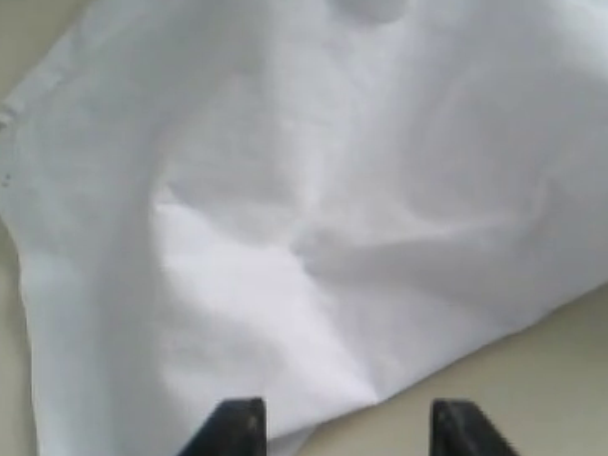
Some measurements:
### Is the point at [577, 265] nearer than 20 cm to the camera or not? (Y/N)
N.

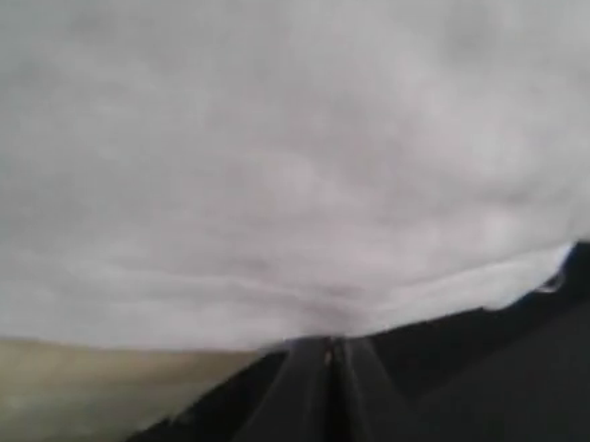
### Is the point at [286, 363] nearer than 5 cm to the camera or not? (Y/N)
N.

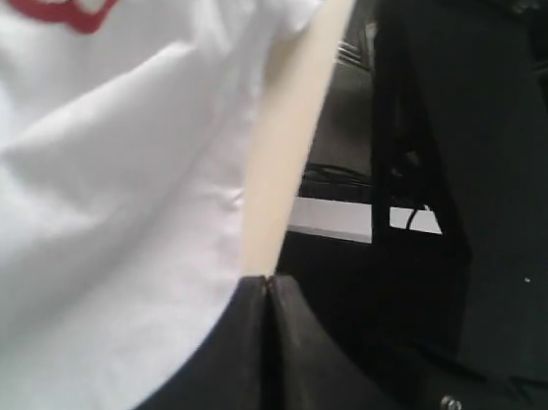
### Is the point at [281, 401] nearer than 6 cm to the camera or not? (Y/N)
N.

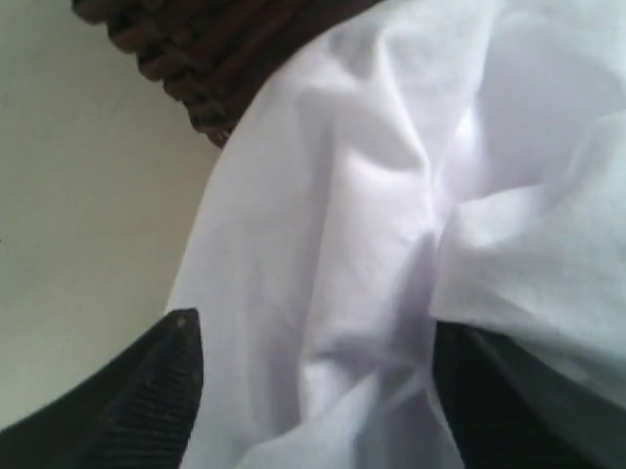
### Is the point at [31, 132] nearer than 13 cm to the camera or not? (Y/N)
N.

